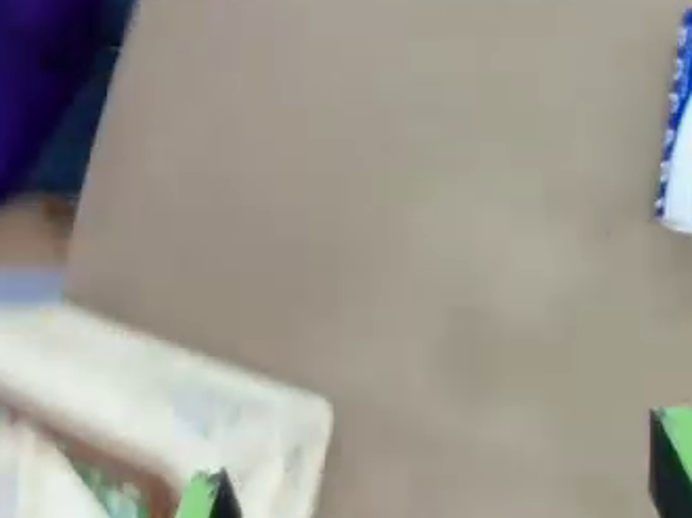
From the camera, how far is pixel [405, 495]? 49.4 cm
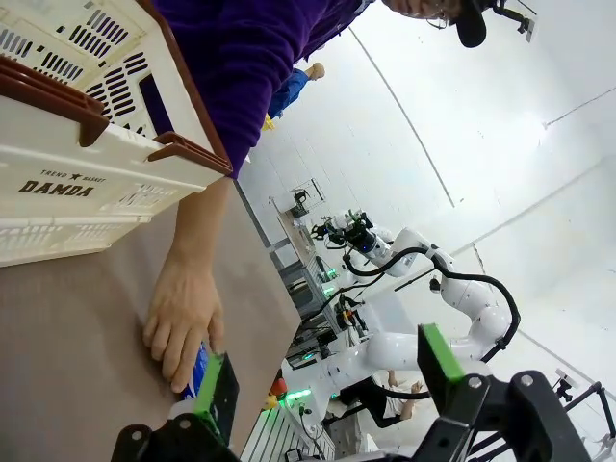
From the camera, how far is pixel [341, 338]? 259.1 cm
